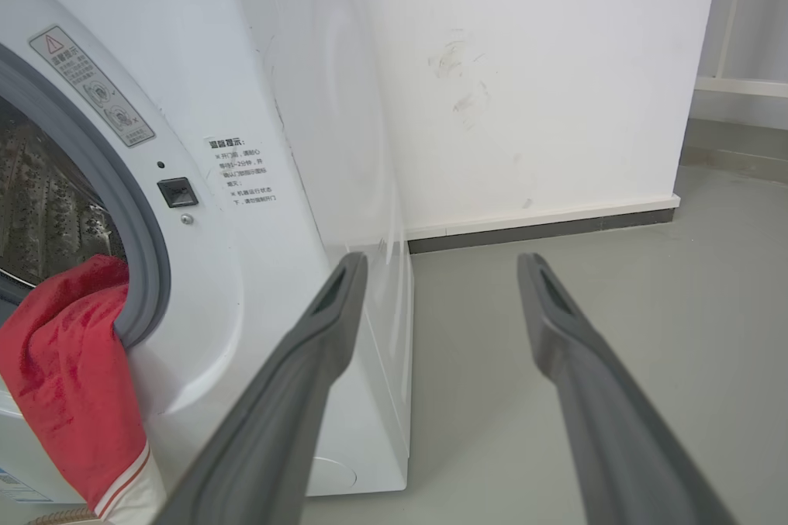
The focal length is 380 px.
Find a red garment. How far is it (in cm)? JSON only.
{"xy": [60, 360], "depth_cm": 35.7}
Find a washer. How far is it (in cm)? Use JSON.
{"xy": [164, 120], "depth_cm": 23.8}
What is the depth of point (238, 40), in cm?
21.4
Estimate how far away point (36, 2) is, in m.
0.213
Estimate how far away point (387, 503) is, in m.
0.525
